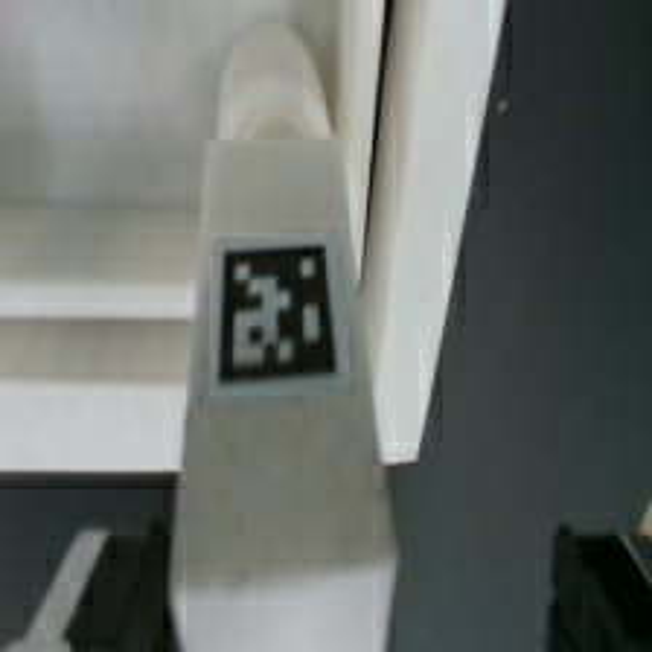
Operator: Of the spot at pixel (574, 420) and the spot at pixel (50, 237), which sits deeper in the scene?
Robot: The spot at pixel (574, 420)
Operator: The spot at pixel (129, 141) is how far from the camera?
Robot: 13.9 cm
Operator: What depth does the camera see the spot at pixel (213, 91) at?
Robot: 13.8 cm
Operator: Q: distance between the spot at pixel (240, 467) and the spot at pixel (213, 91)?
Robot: 9.0 cm
